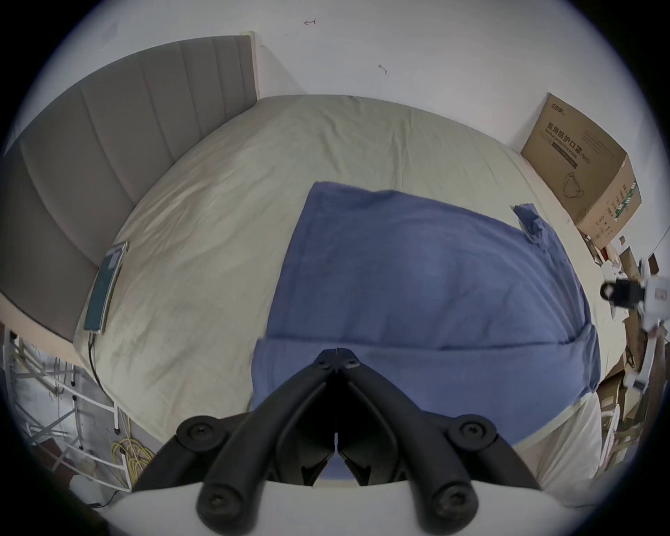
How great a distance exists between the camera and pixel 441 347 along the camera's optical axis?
0.586ft

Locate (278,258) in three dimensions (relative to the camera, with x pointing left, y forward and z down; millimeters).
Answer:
(65, 221, -12)

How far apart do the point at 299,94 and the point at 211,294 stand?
0.980m

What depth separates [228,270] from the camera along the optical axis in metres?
0.209

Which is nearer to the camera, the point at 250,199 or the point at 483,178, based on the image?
the point at 250,199

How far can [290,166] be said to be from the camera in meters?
0.320

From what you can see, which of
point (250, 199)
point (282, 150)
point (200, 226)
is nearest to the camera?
point (200, 226)

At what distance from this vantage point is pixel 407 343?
179mm

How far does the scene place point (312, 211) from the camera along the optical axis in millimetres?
261

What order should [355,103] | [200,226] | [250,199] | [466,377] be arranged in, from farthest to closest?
[355,103] → [250,199] → [200,226] → [466,377]

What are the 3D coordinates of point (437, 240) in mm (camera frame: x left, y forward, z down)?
(-142, 251, -39)

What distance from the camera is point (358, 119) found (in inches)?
18.83

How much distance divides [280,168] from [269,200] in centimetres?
9.1

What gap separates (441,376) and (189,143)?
73.7 cm

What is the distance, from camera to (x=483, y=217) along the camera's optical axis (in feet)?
0.957

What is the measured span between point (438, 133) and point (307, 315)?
696 mm

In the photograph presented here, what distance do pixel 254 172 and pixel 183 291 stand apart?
0.234 m

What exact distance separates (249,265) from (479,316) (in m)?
0.283

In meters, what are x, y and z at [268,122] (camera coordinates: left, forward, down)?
(0.197, 0.458, -0.430)

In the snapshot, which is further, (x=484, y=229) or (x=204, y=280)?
(x=484, y=229)

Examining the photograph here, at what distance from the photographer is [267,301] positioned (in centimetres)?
19.4

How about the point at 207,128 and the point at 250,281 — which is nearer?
the point at 250,281

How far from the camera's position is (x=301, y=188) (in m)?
0.287
